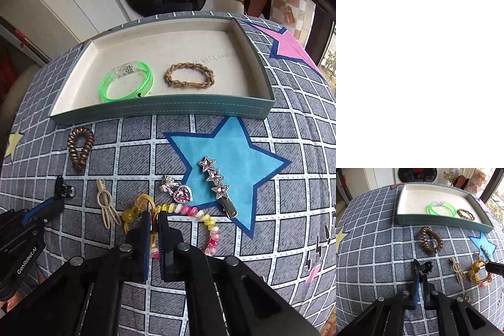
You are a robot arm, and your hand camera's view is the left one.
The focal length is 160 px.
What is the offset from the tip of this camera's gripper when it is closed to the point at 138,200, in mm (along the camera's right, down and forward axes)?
(-16, -12, 20)

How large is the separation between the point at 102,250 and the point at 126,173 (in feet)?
0.30

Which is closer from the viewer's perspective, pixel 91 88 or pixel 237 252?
pixel 237 252

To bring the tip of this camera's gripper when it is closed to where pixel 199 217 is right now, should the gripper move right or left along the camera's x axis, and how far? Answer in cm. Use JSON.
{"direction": "right", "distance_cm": 4.1}

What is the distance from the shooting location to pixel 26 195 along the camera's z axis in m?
0.20

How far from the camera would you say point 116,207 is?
6.23 inches

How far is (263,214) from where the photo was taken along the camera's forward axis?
0.420ft

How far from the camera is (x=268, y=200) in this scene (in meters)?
0.13

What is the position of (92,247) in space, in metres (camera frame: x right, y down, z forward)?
(-0.086, 0.092, 0.152)

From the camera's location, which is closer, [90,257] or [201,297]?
[201,297]

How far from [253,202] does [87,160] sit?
0.19 meters

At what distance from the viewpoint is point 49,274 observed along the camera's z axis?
153mm

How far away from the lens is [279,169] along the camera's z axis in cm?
13.3

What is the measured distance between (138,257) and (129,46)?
1.051ft

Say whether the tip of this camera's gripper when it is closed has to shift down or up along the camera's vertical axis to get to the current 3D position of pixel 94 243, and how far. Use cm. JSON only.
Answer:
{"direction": "down", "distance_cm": 4.2}

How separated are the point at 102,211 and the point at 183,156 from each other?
0.341ft

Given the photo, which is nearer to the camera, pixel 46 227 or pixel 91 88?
pixel 46 227

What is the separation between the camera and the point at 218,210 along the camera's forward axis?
0.14m

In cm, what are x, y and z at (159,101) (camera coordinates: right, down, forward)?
(-0.7, -6.6, 14.8)

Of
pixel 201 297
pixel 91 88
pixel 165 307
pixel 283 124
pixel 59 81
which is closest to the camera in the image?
pixel 201 297

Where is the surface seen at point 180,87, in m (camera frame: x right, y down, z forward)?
(0.018, -0.098, 0.175)

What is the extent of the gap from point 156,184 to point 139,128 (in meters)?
0.07

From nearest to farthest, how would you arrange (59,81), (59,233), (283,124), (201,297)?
(201,297) → (283,124) → (59,233) → (59,81)

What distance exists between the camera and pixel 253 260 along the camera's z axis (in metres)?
0.12

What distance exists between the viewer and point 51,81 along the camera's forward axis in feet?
0.91

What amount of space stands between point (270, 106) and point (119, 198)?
182 millimetres

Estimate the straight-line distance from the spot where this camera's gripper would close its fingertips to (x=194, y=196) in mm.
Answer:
44
